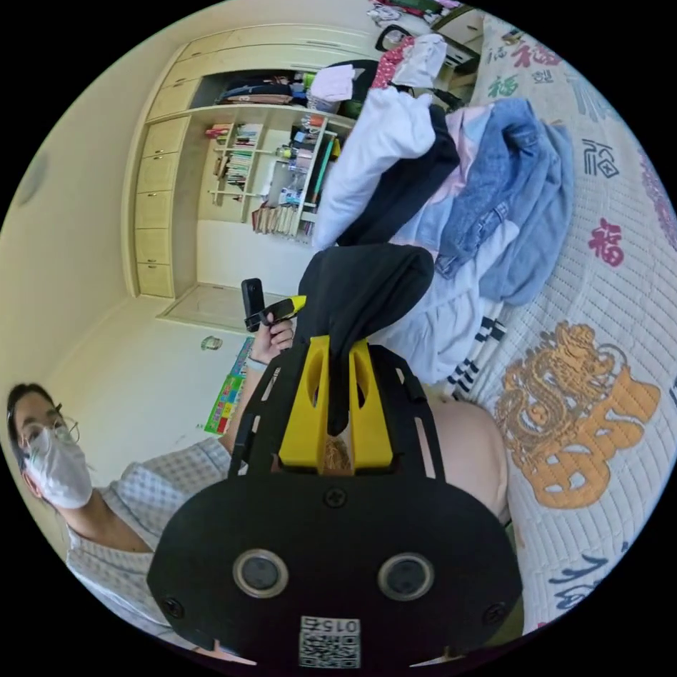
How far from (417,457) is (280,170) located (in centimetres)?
233.4

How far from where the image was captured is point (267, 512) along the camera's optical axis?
3.9 centimetres

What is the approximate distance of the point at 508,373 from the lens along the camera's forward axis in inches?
6.80

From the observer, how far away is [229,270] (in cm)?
232.5

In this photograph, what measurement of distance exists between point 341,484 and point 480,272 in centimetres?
23.8

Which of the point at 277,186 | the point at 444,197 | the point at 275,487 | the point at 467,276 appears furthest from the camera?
the point at 277,186

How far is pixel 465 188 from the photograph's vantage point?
143mm

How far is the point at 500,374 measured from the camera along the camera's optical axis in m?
0.181

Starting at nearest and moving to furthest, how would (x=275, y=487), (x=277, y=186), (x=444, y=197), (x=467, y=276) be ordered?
(x=275, y=487) → (x=444, y=197) → (x=467, y=276) → (x=277, y=186)

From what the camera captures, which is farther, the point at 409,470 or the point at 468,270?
the point at 468,270

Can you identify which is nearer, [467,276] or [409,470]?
[409,470]

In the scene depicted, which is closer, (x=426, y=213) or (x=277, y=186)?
(x=426, y=213)

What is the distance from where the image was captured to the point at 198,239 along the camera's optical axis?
2.038 metres

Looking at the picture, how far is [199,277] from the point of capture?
2351 mm

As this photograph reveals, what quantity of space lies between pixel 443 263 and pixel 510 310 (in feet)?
0.318

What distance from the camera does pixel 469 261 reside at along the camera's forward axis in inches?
7.38

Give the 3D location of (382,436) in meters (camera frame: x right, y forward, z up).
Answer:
(0.015, 0.064, -0.034)

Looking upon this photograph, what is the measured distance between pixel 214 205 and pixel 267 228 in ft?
3.140

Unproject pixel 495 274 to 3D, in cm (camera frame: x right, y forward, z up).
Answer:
(18.1, 18.3, 7.5)

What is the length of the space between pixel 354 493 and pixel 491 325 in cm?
23.9

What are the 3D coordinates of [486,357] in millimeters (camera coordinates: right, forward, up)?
(178, 202, -22)

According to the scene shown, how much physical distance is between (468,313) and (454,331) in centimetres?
2.8

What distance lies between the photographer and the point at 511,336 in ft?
0.574
